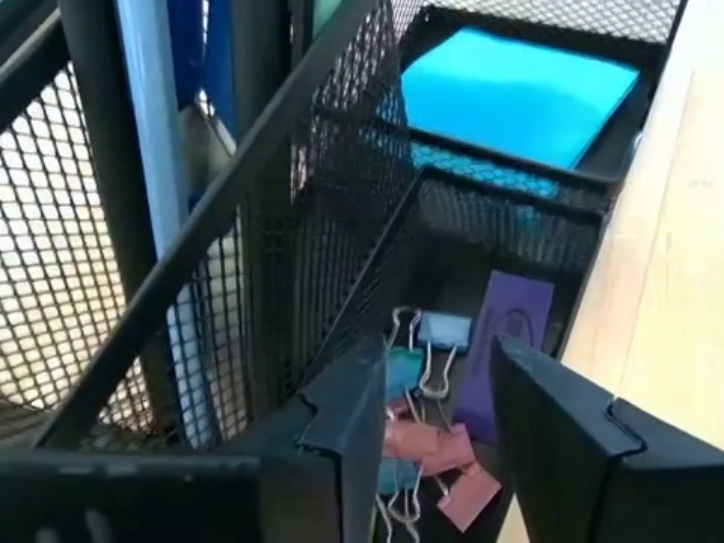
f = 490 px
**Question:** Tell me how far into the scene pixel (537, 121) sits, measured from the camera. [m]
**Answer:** approximately 0.185 m

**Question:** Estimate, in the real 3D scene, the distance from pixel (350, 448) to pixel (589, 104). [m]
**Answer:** approximately 0.171 m

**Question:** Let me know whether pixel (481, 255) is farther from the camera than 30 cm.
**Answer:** no

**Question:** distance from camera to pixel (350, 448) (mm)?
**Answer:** approximately 68 mm

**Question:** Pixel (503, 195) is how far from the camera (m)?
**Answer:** approximately 0.141 m

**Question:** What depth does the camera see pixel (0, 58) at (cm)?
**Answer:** approximately 27.3 cm

